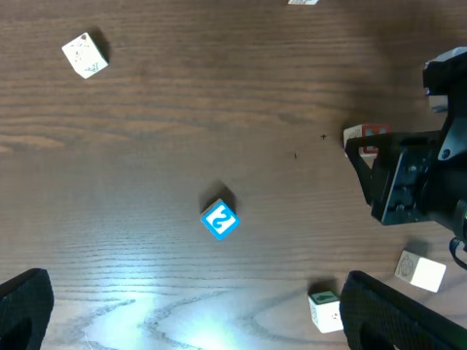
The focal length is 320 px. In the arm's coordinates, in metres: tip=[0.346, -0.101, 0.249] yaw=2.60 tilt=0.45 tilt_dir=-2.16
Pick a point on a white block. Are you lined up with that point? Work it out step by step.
White block: at (420, 271)
Going straight down, the gripper lands at: (186, 203)
Gap right in the picture: about 0.248 m
Gap up in the picture: about -0.067 m
Picture right, in the arm's axes = (cos(yaw), sin(yaw)) = (cos(2.60), sin(2.60)) = (-0.857, 0.516)
Picture up, in the arm's axes = (-sin(yaw), cos(yaw)) = (-0.516, -0.857)
Move = gap right * picture right + gap up * picture up = 0.248 * (-0.857, 0.516) + (-0.067) * (-0.516, -0.857) = (-0.178, 0.185) m
Goal = tip + move = (0.346, -0.101) + (-0.178, 0.185) = (0.168, 0.084) m
Distance to move = sqrt((-0.178)^2 + 0.185^2) = 0.257 m
Lined up (within 0.02 m)? 0.257 >= 0.02, so no
